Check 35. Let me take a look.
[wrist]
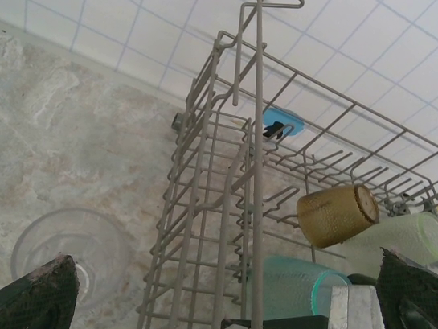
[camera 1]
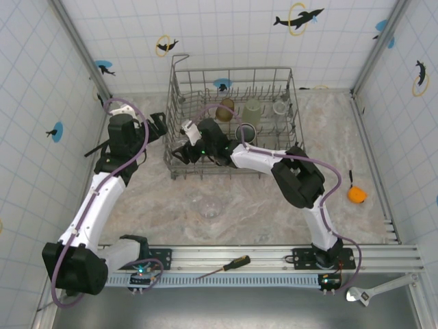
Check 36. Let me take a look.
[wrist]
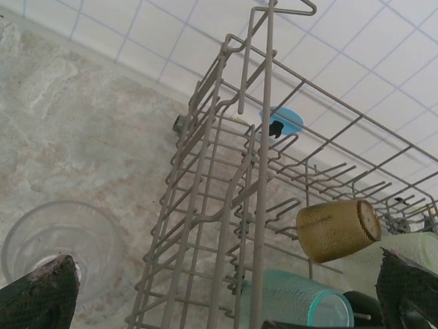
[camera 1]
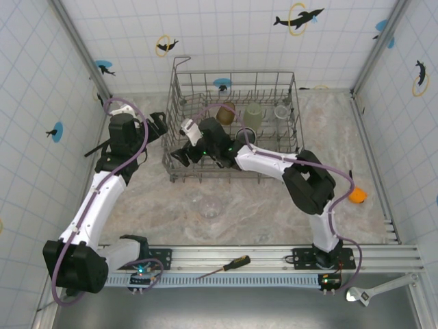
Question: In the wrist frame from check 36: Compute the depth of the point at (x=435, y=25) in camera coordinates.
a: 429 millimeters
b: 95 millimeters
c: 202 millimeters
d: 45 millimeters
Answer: a

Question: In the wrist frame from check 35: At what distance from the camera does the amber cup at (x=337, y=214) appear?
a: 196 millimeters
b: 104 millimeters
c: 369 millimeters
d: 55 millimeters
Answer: c

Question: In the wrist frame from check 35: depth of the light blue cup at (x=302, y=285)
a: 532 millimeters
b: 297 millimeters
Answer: b

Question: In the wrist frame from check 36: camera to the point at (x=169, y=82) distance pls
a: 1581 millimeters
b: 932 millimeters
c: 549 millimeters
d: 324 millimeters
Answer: c

